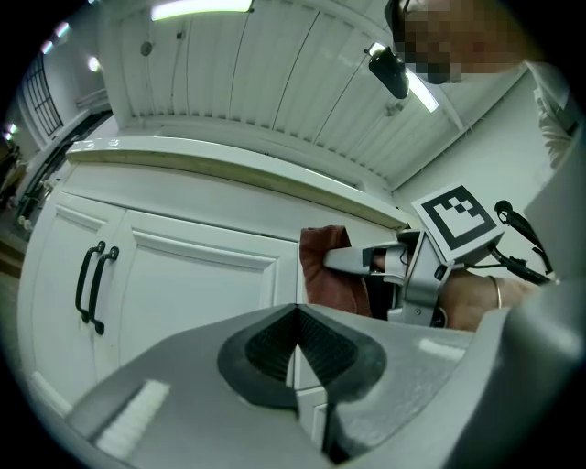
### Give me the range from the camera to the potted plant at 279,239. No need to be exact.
potted plant not visible

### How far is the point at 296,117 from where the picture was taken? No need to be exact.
approximately 1676 millimeters

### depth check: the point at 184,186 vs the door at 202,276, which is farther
the point at 184,186

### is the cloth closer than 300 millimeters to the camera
yes

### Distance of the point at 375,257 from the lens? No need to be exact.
approximately 130 millimeters

